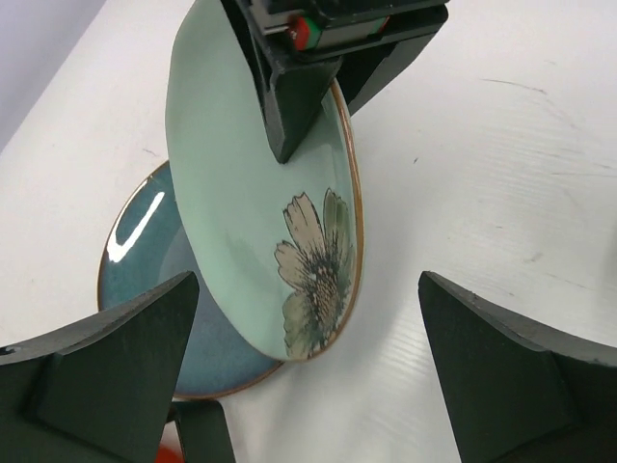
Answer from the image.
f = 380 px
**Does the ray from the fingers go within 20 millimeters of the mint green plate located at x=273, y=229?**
No

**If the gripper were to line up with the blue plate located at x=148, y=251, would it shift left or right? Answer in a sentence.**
The side of the gripper that the blue plate located at x=148, y=251 is on is the left.

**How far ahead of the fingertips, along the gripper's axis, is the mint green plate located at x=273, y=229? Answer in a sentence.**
The forward offset of the mint green plate located at x=273, y=229 from the gripper's fingertips along the gripper's pointing direction is 6.2 centimeters.

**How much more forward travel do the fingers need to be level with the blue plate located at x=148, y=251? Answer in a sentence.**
Projected onto the approach axis, the distance from the fingertips to the blue plate located at x=148, y=251 comes to 12.0 centimeters.

